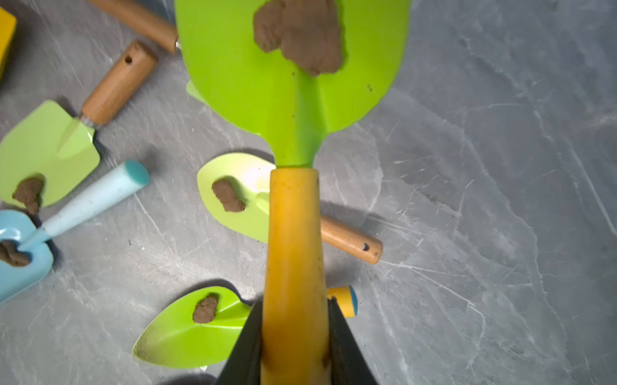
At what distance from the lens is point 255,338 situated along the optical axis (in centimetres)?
7.2

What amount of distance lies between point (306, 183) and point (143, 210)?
8.55 inches

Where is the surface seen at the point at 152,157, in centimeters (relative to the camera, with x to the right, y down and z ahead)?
(-15.7, -3.3, 21.5)

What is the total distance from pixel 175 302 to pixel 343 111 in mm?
232

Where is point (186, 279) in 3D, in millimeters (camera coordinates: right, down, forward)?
(-125, 83, 225)

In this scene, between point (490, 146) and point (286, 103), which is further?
point (490, 146)

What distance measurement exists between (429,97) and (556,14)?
17.9 centimetres

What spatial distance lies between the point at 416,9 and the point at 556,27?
6.67 inches

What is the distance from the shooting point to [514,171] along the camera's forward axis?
0.27 meters

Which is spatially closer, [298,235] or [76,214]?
[298,235]

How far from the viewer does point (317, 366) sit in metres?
0.07

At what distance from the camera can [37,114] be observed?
19.3 cm

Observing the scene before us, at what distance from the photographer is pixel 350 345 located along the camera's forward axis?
0.237ft

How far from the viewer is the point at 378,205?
24.7cm

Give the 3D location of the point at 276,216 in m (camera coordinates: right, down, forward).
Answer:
(-0.011, 0.008, 0.076)

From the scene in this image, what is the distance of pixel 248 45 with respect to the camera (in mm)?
79

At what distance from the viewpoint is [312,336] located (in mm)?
70

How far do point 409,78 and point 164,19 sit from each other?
9.80 inches

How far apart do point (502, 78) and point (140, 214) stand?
1.358 ft

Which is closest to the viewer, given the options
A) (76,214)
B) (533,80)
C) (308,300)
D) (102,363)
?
(308,300)

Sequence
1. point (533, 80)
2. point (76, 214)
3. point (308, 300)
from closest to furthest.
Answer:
1. point (308, 300)
2. point (76, 214)
3. point (533, 80)

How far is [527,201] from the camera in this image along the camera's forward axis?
26.9cm
